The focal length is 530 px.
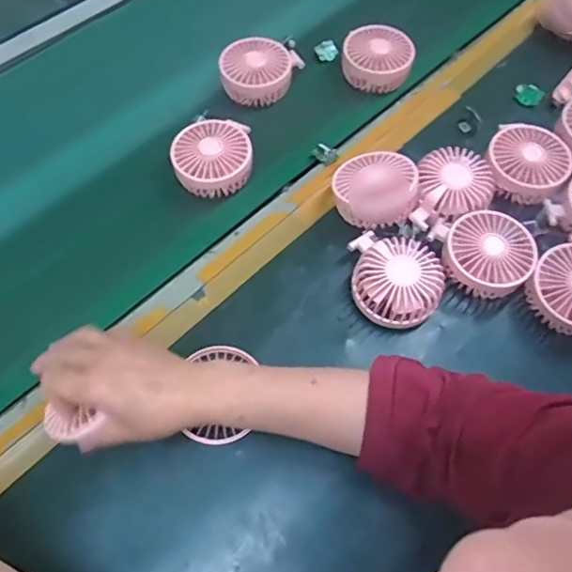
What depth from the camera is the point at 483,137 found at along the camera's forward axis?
649mm

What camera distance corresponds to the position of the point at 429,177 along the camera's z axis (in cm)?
55.3

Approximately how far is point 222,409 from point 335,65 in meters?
0.494

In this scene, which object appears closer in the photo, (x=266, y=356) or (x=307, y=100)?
(x=266, y=356)

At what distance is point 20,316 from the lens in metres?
0.676

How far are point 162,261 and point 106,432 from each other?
0.991 feet

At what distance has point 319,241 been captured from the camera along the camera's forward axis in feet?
1.882

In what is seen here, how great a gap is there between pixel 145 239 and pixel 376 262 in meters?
0.323

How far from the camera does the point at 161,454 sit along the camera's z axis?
488 millimetres

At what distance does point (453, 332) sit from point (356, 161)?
0.206 m

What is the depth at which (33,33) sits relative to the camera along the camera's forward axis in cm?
73.8

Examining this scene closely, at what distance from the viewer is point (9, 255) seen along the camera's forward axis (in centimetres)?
66.9

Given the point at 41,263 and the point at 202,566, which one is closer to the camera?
the point at 202,566

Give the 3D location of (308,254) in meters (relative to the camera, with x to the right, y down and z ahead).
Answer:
(0.024, -0.034, 0.566)

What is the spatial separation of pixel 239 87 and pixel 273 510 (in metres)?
0.479

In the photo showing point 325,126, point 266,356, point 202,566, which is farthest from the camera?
point 325,126

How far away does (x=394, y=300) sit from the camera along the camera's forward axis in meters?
0.505

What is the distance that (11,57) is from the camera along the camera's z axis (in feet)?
2.345

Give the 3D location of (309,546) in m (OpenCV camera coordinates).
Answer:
(0.020, 0.217, 0.438)

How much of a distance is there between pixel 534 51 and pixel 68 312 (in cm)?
67.9

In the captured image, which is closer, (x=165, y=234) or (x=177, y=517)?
(x=177, y=517)

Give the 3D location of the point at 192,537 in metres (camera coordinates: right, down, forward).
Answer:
(-0.080, 0.216, 0.453)

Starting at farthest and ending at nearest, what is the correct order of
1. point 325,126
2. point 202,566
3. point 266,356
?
point 325,126 → point 266,356 → point 202,566
